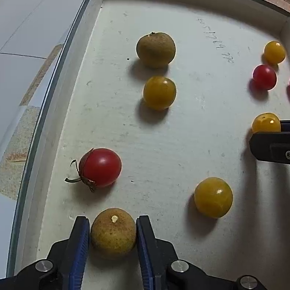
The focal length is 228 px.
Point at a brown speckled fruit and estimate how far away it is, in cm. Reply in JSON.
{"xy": [113, 233], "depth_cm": 10.5}
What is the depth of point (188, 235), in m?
0.125
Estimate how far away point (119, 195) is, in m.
0.133
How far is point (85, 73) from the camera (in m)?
0.158
